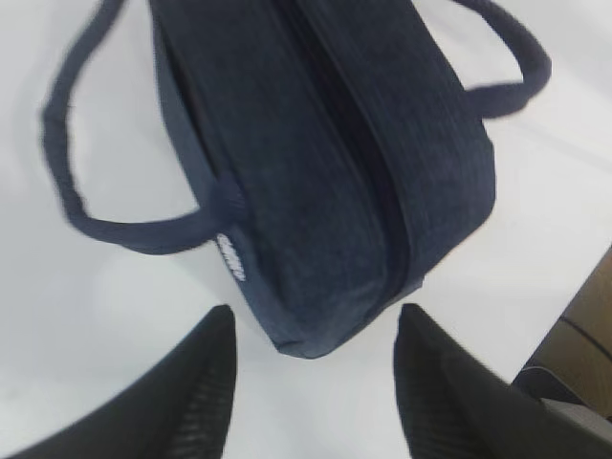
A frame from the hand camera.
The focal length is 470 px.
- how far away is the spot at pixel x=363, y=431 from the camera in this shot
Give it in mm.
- 336 mm
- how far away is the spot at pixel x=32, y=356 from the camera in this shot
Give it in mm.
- 344 mm
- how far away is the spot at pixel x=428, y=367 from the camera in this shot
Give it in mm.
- 90 mm
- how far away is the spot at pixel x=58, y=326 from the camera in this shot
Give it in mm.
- 349 mm
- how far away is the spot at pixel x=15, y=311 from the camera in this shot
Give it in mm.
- 351 mm
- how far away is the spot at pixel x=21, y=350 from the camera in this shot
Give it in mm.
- 345 mm
